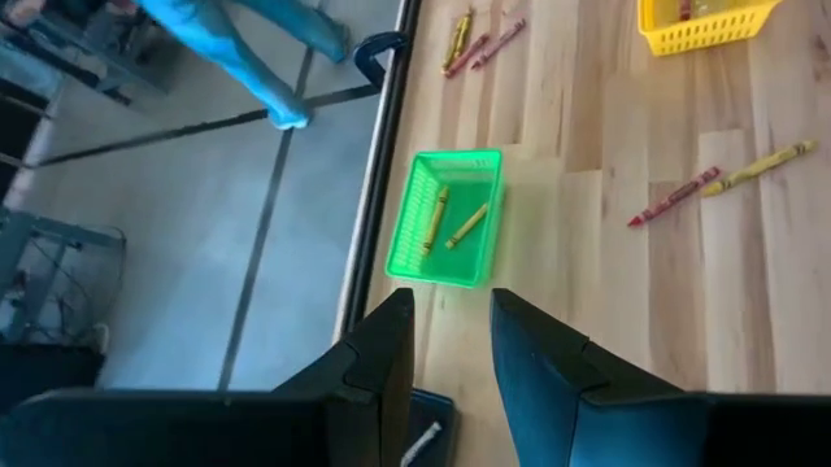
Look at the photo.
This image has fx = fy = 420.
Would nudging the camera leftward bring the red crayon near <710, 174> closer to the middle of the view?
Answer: No
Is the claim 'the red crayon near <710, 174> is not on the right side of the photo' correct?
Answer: No
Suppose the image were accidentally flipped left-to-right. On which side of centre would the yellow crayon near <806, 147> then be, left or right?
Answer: Left
